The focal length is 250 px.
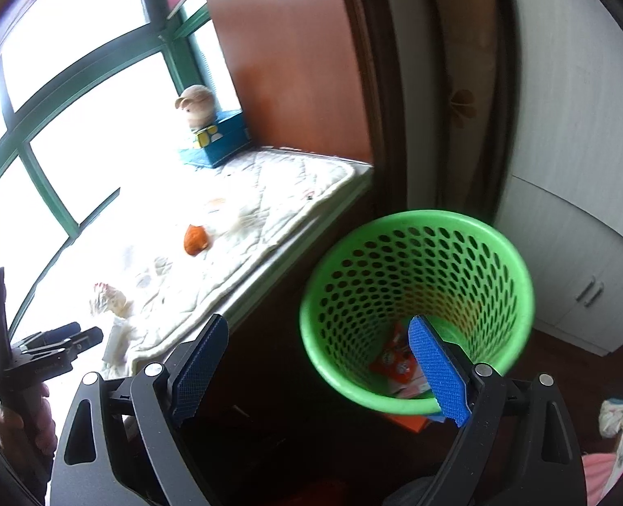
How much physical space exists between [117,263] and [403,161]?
0.54 m

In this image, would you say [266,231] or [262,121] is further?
[262,121]

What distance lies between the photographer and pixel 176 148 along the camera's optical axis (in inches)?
20.67

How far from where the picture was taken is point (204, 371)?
83mm

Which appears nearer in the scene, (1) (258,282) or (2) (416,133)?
(1) (258,282)

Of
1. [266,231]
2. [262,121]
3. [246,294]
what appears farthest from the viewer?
[262,121]

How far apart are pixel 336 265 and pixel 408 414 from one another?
8.44 inches

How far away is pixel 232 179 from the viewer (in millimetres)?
425

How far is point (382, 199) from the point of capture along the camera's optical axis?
1.304 ft

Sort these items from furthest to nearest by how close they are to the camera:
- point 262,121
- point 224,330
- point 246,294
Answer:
point 262,121
point 246,294
point 224,330

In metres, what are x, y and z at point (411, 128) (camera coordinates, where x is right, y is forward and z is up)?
(0.171, 0.372, 0.216)

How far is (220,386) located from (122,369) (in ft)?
0.41

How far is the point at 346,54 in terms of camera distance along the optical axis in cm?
23.5

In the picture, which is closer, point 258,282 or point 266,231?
point 258,282

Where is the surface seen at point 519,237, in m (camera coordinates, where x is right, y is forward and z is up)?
(0.485, 0.438, 0.035)

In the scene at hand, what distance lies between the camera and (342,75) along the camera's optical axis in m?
0.26

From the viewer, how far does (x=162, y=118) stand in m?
0.69

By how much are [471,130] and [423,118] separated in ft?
0.46

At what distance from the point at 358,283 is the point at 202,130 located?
416 mm

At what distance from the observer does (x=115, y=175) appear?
2.119 feet

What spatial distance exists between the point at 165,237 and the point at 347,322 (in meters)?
0.32

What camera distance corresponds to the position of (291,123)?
39.4 centimetres

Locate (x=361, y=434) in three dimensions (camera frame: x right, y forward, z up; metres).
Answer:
(0.130, 0.532, -0.485)
